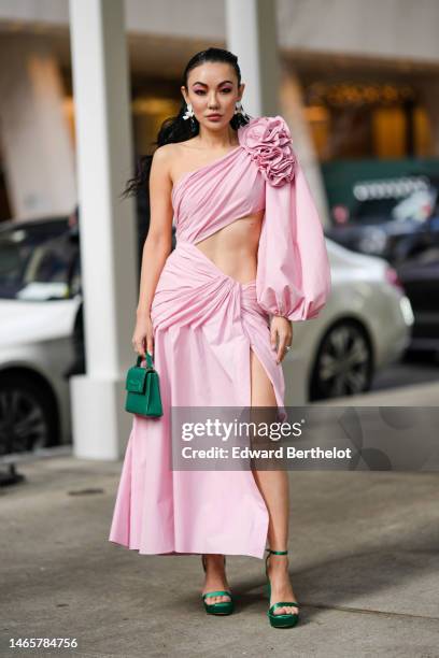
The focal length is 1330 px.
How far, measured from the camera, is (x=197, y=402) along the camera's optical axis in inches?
188

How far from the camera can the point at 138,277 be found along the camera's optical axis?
30.2ft

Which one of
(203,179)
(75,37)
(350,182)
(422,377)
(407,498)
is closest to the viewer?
(203,179)

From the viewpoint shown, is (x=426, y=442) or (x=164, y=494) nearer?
(x=164, y=494)

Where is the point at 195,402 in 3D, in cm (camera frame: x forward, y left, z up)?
(478, 9, -26)

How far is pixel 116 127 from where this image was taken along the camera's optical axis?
8.44 metres

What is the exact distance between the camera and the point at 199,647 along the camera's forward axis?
446 centimetres

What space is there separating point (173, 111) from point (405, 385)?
20292 mm

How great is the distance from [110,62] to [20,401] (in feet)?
7.30

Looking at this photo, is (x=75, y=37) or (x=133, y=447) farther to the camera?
(x=75, y=37)

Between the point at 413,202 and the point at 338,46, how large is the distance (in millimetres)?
3563

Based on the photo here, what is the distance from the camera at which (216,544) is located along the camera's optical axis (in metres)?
4.68

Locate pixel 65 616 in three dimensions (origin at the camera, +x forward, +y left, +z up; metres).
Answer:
(4.92, 0.57, -1.06)

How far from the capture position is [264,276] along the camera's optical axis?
4711mm

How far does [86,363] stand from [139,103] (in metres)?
22.8

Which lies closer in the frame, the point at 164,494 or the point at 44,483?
the point at 164,494

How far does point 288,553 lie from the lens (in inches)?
229

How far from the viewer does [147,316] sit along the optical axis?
4902mm

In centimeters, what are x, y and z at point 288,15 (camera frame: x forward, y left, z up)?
(2550, -133, 600)

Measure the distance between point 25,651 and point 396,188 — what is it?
2696 centimetres

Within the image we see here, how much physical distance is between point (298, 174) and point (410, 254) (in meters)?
14.3

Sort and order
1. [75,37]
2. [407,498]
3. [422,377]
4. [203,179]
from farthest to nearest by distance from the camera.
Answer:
[422,377], [75,37], [407,498], [203,179]

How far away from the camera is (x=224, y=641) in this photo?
4520 millimetres
